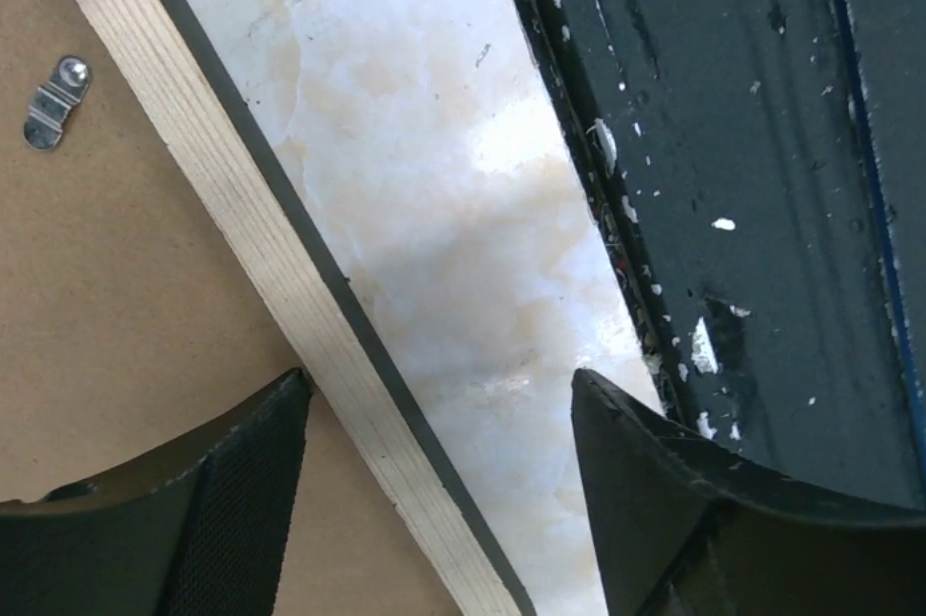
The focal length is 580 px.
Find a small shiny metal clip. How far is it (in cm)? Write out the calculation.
Pixel: (59, 94)
Edges: (31, 146), (79, 57)
Size in the image = √((79 - 31)² + (146 - 57)²) = 101 px
Actual size ≈ 2.3 cm
Depth = focal length · actual size / size in the image = 580 · 2.3 / 101 = 13.2 cm
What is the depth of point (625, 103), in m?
0.142
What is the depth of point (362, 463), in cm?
16.8
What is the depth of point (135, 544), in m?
0.063
